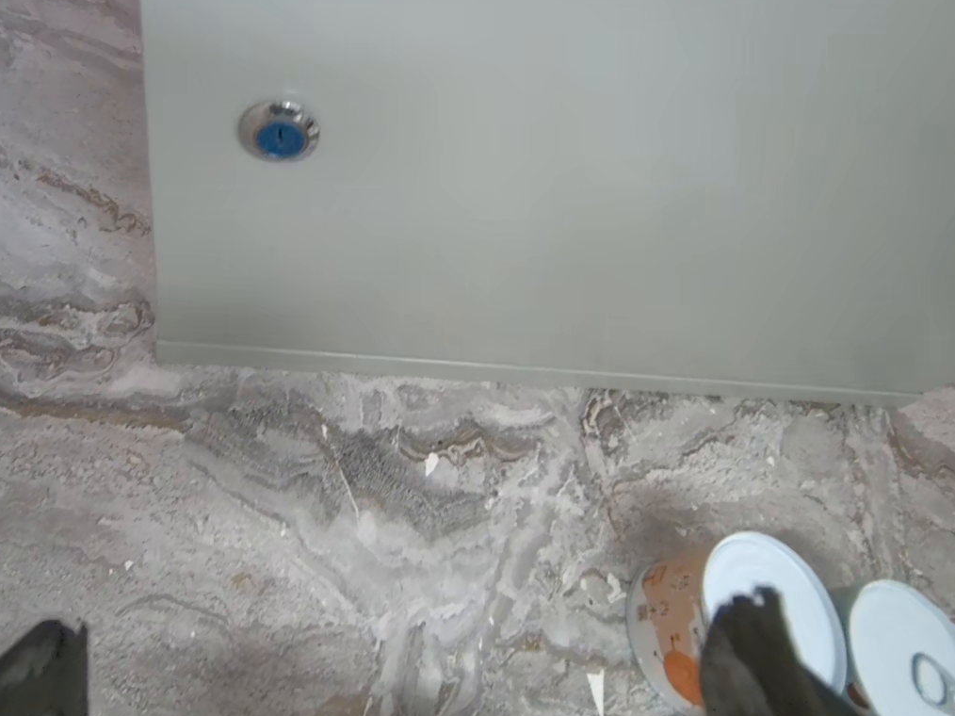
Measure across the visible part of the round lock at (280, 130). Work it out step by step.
True size ≈ 2.6 cm
Edges: (238, 130), (317, 130)
Size in the image = 317 − 238 = 79 px
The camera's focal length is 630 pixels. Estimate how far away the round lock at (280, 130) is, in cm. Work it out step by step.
Depth = focal length × true size ÷ size in the image = 630 × 2.6 ÷ 79 = 20.7 cm
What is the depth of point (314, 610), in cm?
30.2
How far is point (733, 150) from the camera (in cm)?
23.5
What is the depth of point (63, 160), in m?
0.386
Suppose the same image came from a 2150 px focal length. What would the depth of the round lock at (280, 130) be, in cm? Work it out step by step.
Depth = focal length × true size ÷ size in the image = 2150 × 2.6 ÷ 79 = 70.8 cm
